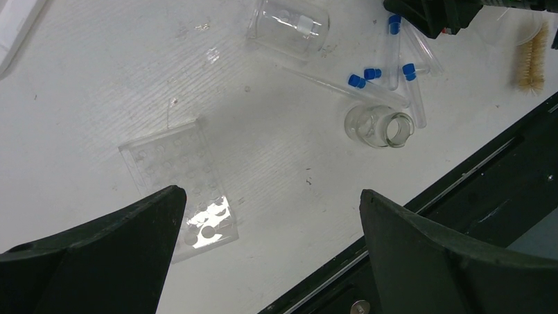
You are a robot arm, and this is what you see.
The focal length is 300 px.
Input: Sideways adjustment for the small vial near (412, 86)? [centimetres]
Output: Right: 16.4 centimetres.
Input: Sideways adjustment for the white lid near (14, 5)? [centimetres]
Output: Left: 23.5 centimetres.
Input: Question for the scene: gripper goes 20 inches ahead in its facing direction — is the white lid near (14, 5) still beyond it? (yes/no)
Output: No.
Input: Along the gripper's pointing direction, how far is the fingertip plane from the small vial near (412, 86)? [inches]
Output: 8.8 inches.
